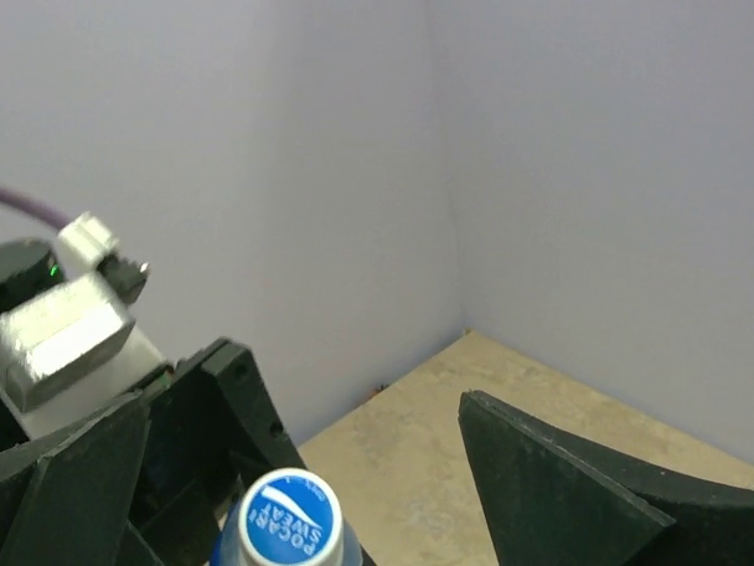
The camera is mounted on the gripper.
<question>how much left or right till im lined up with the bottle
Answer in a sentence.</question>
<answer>To line the gripper up with the bottle, it needs to move 0.007 metres to the left.</answer>
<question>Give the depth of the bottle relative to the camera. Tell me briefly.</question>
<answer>The bottle is at a depth of 0.179 metres.</answer>
